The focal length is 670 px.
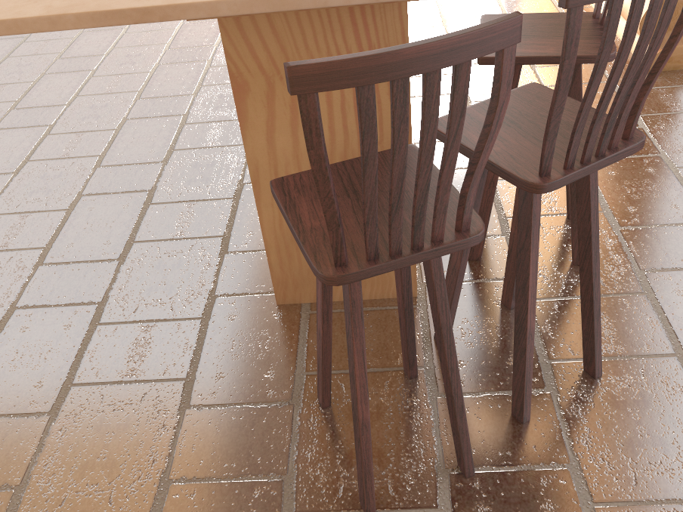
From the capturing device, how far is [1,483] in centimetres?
205

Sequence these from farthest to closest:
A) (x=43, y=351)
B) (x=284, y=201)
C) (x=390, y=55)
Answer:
(x=43, y=351) → (x=284, y=201) → (x=390, y=55)

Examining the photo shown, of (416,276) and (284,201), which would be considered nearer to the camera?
(284,201)

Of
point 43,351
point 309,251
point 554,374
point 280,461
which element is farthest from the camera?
point 43,351

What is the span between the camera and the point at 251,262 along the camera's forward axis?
279 centimetres

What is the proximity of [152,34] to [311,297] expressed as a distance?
345 cm

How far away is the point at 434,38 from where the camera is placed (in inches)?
41.3

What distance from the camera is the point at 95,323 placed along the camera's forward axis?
8.48 ft

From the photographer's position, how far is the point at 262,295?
262cm

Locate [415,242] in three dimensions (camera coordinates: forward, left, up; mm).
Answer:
(1369, -152, 27)

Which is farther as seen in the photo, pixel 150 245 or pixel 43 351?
pixel 150 245

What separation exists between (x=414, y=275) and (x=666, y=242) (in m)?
1.03

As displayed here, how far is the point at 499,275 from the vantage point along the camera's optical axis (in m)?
2.58

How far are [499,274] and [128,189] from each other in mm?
1880

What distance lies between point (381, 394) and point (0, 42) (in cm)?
473

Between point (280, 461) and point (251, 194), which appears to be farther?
point (251, 194)

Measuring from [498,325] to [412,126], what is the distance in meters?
1.54

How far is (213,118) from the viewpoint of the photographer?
12.7 ft

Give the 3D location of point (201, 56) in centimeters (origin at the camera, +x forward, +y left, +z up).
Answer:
(467, 98, 140)

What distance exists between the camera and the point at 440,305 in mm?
1589

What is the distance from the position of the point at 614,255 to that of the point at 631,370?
0.59m

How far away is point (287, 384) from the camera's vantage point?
2255 millimetres

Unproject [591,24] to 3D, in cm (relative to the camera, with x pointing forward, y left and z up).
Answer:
(224, -84, 78)
